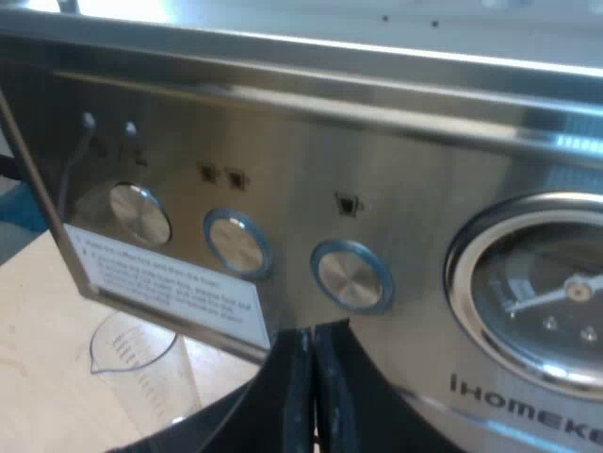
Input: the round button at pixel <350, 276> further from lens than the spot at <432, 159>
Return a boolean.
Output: true
